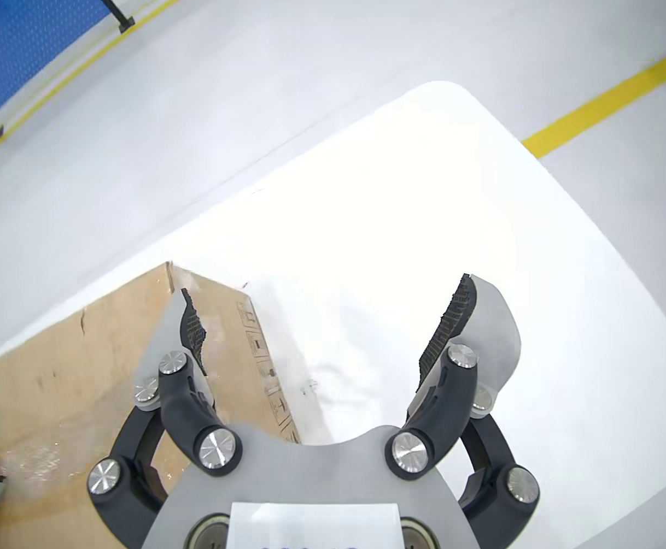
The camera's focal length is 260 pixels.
[INFO] estimated depth of the spot at (x=40, y=290): 127.2 centimetres.
[INFO] the spot at (x=190, y=25) camera range: 153.4 centimetres.
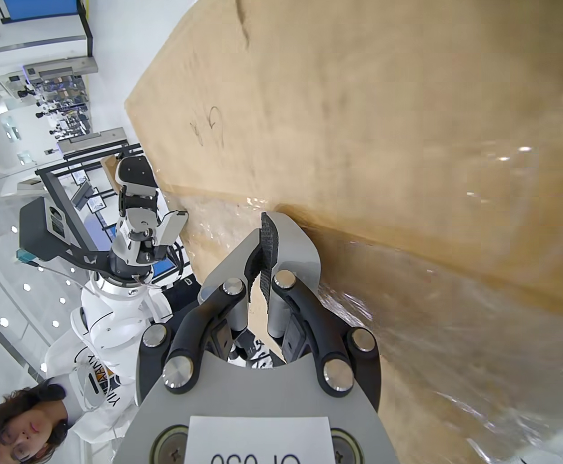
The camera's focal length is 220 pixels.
[INFO] estimated depth of the spot at (x=154, y=336): 6.8 centimetres.
[INFO] the spot at (x=57, y=55) camera range: 266.9 centimetres.
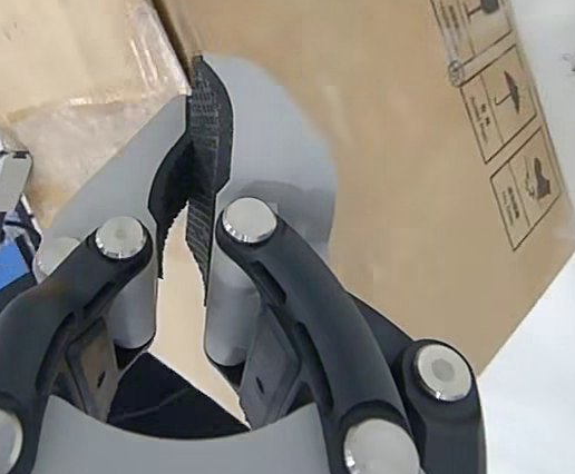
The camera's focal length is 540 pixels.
[INFO] estimated depth of the spot at (x=93, y=81): 18.9 centimetres.
[INFO] the spot at (x=366, y=158) camera range: 18.3 centimetres.
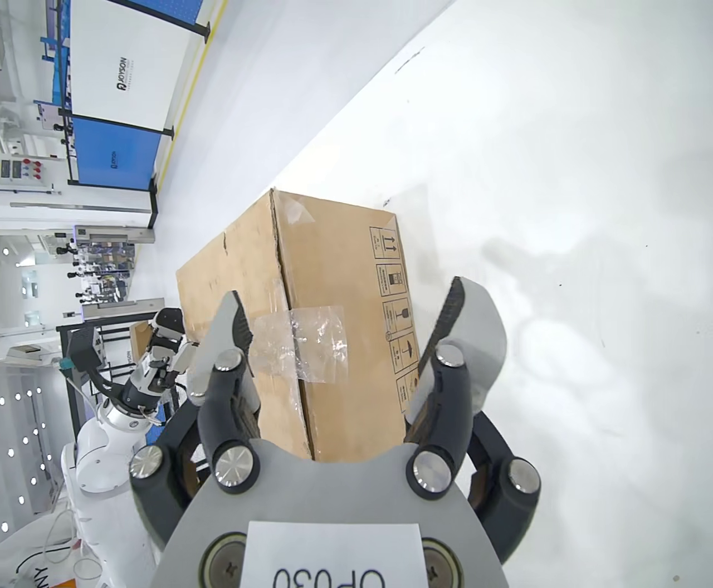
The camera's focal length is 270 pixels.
[INFO] estimated depth of the spot at (x=431, y=224): 27.5 centimetres.
[INFO] the spot at (x=349, y=420) camera range: 21.8 centimetres.
